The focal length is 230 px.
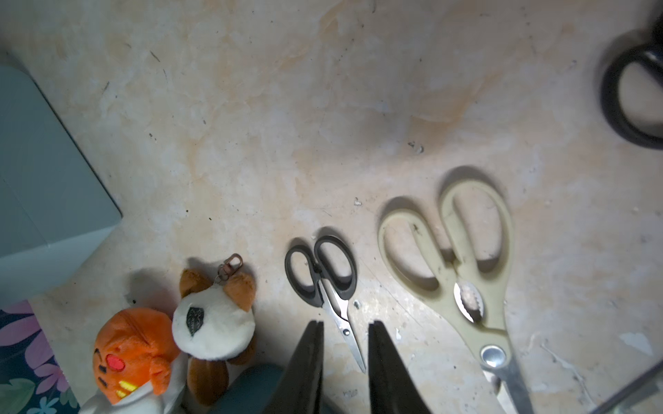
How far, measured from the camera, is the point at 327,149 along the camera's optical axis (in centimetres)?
16.7

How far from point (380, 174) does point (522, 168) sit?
8.4cm

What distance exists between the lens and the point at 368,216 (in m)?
0.17

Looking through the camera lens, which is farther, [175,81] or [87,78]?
[87,78]

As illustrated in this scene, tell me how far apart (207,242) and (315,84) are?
0.16 meters

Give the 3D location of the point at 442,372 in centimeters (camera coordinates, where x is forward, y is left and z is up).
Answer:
(18.0, -8.2, -12.2)

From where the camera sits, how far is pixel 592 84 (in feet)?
0.41

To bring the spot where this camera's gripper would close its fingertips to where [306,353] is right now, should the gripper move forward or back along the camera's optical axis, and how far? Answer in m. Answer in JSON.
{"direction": "back", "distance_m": 0.020}

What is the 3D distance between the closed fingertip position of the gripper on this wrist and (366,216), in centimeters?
8.9

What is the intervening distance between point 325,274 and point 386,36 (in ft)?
0.52

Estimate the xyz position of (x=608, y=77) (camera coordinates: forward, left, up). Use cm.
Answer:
(11.9, -14.0, 6.1)

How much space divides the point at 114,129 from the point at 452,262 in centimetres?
30.8

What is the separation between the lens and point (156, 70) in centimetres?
19.0

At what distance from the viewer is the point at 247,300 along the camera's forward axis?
197mm

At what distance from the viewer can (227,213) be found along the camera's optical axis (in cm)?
20.0

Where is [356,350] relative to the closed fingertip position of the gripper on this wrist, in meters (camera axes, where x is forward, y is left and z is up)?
(0.100, -0.016, -0.064)

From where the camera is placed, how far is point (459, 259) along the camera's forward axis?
0.16 metres

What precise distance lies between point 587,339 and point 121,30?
1.322 feet

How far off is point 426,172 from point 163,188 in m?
0.23

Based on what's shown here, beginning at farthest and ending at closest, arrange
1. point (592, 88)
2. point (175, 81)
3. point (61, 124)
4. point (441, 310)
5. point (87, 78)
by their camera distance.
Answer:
point (61, 124), point (87, 78), point (175, 81), point (441, 310), point (592, 88)

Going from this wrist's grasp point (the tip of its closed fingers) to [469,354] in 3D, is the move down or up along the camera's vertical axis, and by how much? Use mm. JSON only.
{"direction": "down", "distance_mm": 54}

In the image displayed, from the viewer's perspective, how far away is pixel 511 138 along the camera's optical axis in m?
0.14

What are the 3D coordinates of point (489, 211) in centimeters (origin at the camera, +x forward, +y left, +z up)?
(14.8, -9.7, -0.5)

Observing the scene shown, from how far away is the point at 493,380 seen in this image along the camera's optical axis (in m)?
0.17

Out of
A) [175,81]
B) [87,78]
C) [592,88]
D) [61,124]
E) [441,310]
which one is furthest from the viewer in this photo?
[61,124]

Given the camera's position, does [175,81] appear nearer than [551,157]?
No

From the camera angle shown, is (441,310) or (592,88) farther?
(441,310)
